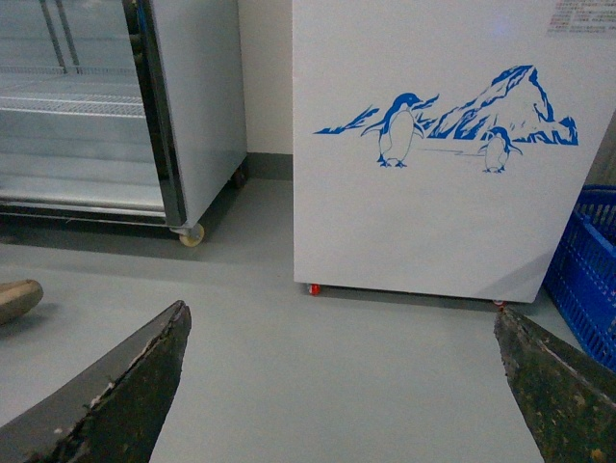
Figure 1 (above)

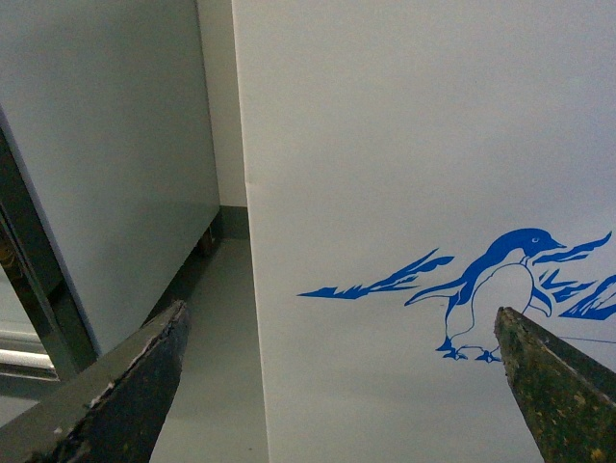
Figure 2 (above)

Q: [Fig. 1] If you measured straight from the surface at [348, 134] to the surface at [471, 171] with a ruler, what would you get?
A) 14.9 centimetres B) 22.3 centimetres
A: B
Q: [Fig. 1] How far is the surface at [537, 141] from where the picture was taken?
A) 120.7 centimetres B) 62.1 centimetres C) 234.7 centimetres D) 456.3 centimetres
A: B
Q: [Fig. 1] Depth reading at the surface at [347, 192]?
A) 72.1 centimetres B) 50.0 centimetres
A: A
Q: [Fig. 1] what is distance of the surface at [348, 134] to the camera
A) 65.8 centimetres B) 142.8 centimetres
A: A
